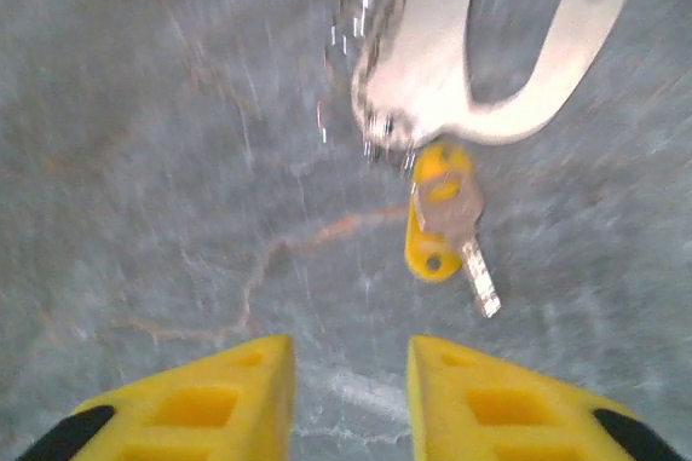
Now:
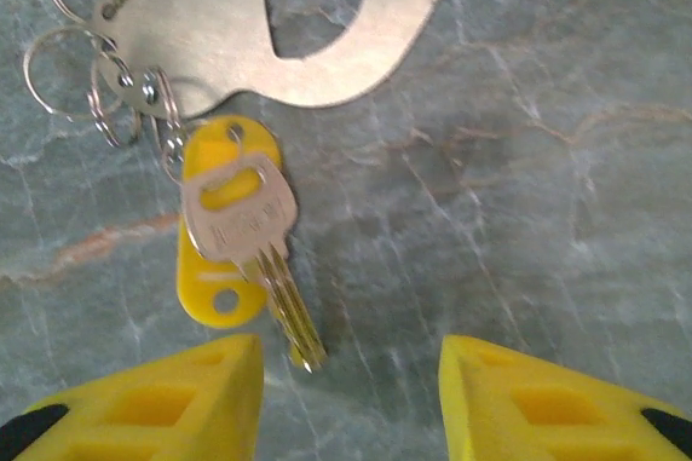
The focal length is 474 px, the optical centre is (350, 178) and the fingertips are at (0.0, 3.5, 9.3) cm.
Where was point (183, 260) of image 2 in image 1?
[410, 233]
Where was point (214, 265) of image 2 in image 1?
[429, 238]
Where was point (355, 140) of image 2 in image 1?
[525, 162]
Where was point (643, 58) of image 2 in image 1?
out of view
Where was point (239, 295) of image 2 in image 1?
[442, 260]
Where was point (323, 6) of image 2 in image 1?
[507, 73]
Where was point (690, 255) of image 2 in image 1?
out of view
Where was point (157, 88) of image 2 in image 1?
[393, 126]
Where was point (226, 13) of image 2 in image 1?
[440, 78]
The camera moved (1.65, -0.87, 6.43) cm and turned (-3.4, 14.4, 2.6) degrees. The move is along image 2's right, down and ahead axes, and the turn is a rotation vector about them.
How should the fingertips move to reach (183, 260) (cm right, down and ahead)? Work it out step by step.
Same point in image 1: (410, 233)
Lens distortion: small
Without the rotation = (410, 233) rotated by (3.4, -14.4, -2.6) degrees = (292, 204)
Parallax in x = 292 - 183 = 109 px
Pixels from centre = 292 - 350 = -58 px
Depth = (focal length * move right - pixels from centre * move ahead) / parallax = (474 * 1.65 - (-58) * 6.43) / 109 = (782.1 - (-372.94)) / 109 = 1155.04 / 109 = 10.6 cm
Right of the camera = (x - centre x) * depth / focal length = (183 - 350) * 10.6 / 474 = -3.7 cm
Down from the camera = (y - centre y) * depth / focal length = (260 - 178) * 10.6 / 474 = 1.8 cm
From the fingertips = (right, down, depth) - fingertips = (-3.7, 1.8, 10.6) - (0.0, 3.5, 9.3) = (-3.7, -1.7, 1.3) cm
Between the fingers? no
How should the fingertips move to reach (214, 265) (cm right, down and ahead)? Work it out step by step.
Same point in image 1: (429, 238)
Lens distortion: small
Without the rotation = (429, 238) rotated by (3.4, -14.4, -2.6) degrees = (311, 208)
Parallax in x = 311 - 214 = 97 px
Pixels from centre = 311 - 350 = -39 px
Depth = (focal length * move right - pixels from centre * move ahead) / parallax = (474 * 1.65 - (-39) * 6.43) / 97 = (782.1 - (-250.77)) / 97 = 1032.87 / 97 = 10.6 cm
Right of the camera = (x - centre x) * depth / focal length = (214 - 350) * 10.6 / 474 = -3.0 cm
Down from the camera = (y - centre y) * depth / focal length = (265 - 178) * 10.6 / 474 = 1.9 cm
From the fingertips = (right, down, depth) - fingertips = (-3.0, 1.9, 10.6) - (0.0, 3.5, 9.3) = (-3.0, -1.6, 1.3) cm
Between the fingers? no
